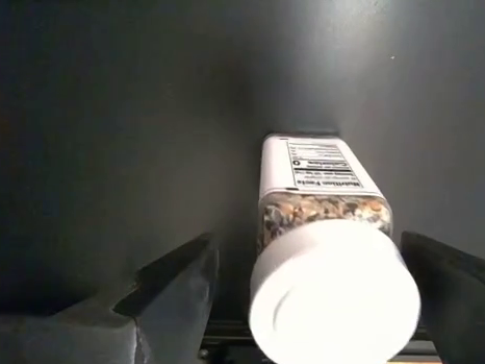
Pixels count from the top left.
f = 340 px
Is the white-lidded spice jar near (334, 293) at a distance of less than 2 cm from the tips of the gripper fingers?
No
